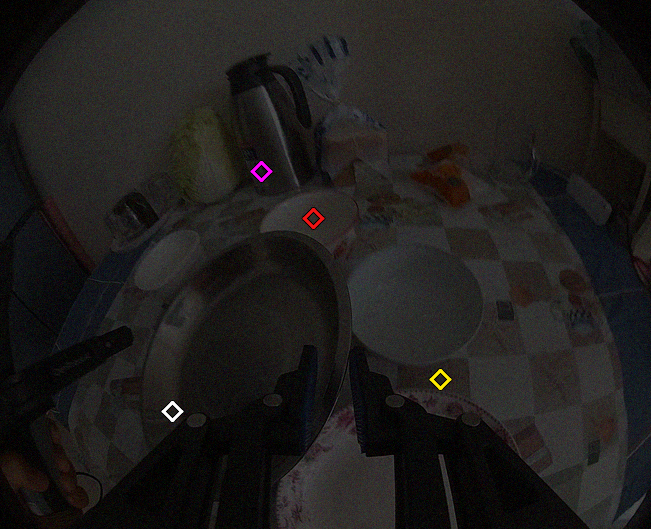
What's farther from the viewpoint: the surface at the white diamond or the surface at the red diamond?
surface at the red diamond
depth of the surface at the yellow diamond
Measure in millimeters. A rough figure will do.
193
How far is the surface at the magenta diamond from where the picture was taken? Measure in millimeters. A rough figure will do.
420
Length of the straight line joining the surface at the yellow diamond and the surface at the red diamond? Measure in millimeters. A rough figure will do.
244
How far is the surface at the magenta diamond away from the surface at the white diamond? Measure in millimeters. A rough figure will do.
412
